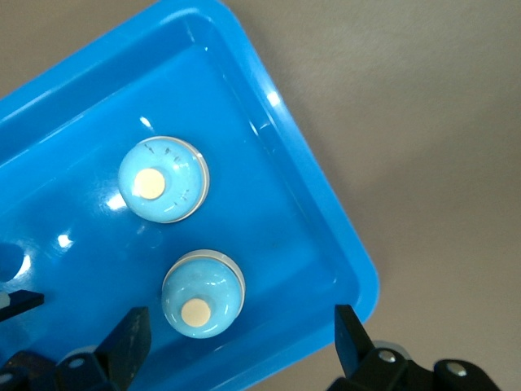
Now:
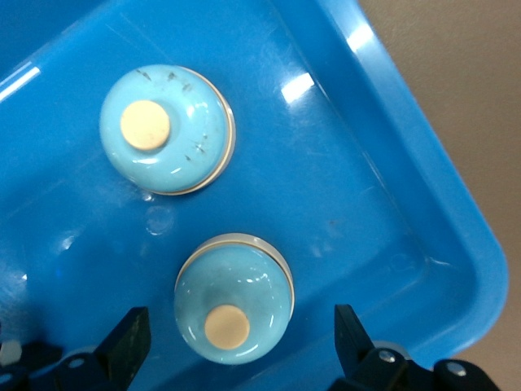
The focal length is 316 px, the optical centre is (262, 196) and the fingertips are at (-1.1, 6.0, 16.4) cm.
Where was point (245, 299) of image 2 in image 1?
[209, 295]
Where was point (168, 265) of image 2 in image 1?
[158, 270]
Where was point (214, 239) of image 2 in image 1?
[191, 253]
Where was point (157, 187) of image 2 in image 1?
[154, 219]
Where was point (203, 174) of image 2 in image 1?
[185, 211]
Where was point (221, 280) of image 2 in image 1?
[194, 282]
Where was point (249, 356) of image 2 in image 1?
[211, 332]
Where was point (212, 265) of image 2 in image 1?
[189, 271]
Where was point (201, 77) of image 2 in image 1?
[186, 145]
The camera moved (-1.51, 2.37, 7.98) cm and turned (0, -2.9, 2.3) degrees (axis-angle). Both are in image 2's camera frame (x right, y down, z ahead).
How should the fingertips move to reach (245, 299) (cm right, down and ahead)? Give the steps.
In image 1: (209, 295)
Lens distortion: small
With the camera's turn undone = (209, 295) rotated by (0, 2.9, -2.3) degrees = (229, 296)
Disparity in x = 229 - 245 = -16 px
Pixels from centre = 229 - 262 = -33 px
Depth = (focal length · move right - pixels from centre · move ahead) / disparity = (316 · (-1.51) - (-33) · 7.98) / (-16) = (-477.16 - (-263.34)) / (-16) = -213.82 / (-16) = 13.4 cm
Right of the camera = (x - centre x) · depth / focal length = (245 - 262) · 13.4 / 316 = -0.7 cm
Down from the camera = (y - centre y) · depth / focal length = (299 - 196) · 13.4 / 316 = 4.4 cm
Offset = (right, down, depth) - fingertips = (-0.7, 4.4, 13.4) - (-1.1, 6.0, 16.4) = (0.4, -1.6, -3.0) cm
Between the fingers? no
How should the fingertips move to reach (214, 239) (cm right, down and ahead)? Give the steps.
In image 1: (191, 253)
Lens distortion: small
With the camera's turn undone = (191, 253) rotated by (0, 2.9, -2.3) degrees = (210, 255)
Disparity in y = 255 - 239 = 16 px
Pixels from centre = 255 - 196 = 59 px
Depth = (focal length · move down - pixels from centre · move ahead) / disparity = (316 · 2.37 - 59 · 7.98) / 16 = (748.92 - 470.82) / 16 = 278.1 / 16 = 17.4 cm
Right of the camera = (x - centre x) · depth / focal length = (214 - 262) · 17.4 / 316 = -2.6 cm
Down from the camera = (y - centre y) · depth / focal length = (239 - 196) · 17.4 / 316 = 2.4 cm
Offset = (right, down, depth) - fingertips = (-2.6, 2.4, 17.4) - (-1.1, 6.0, 16.4) = (-1.5, -3.6, 1.0) cm
Between the fingers? no
